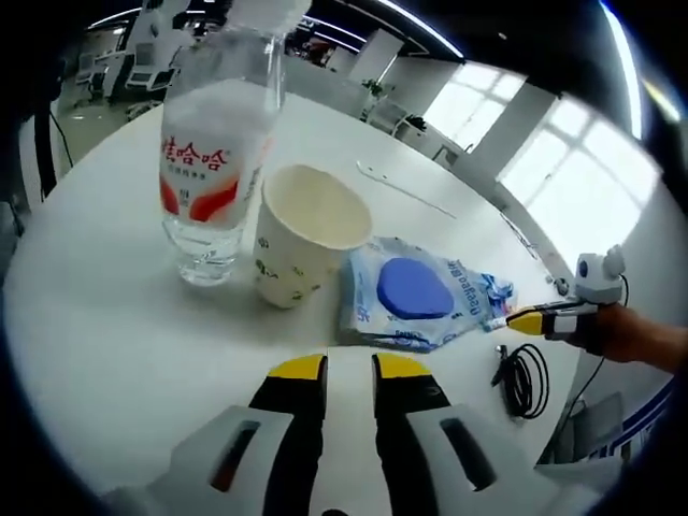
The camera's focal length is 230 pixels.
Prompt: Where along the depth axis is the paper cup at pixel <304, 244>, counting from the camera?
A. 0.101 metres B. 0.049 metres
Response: A

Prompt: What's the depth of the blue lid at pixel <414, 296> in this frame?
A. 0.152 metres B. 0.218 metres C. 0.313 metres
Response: B

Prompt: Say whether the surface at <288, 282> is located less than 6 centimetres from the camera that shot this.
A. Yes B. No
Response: B

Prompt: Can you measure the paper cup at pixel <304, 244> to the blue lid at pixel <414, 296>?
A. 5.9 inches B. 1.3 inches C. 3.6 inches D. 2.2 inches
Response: A

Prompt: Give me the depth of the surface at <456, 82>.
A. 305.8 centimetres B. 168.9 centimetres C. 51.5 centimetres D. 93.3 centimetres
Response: A

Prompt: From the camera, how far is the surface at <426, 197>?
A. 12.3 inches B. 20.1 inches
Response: B

